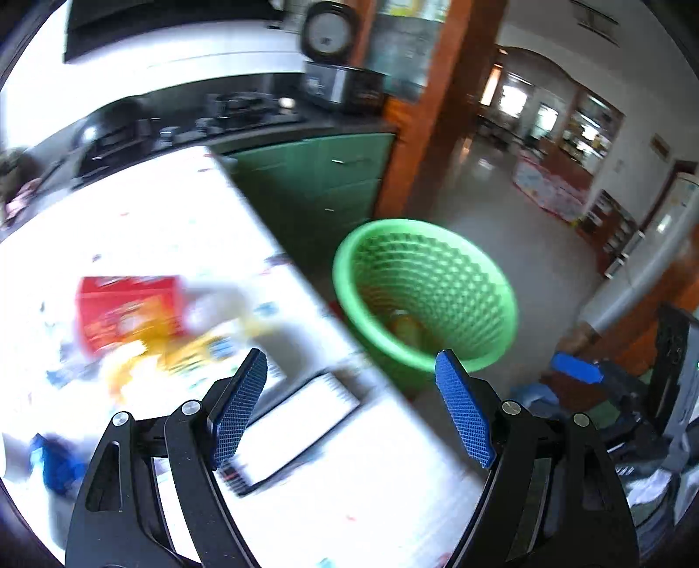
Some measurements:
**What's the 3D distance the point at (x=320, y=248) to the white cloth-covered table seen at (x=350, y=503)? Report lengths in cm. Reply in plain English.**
~103.2 centimeters

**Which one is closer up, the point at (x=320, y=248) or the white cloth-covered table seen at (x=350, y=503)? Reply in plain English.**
The white cloth-covered table seen at (x=350, y=503) is in front.

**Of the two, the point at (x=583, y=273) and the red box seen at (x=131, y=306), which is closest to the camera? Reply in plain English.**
The nearer one is the red box seen at (x=131, y=306).

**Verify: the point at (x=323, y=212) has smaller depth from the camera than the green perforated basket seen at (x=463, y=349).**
no

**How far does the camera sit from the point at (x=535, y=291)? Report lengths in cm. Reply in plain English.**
Depth: 161.4 centimeters.

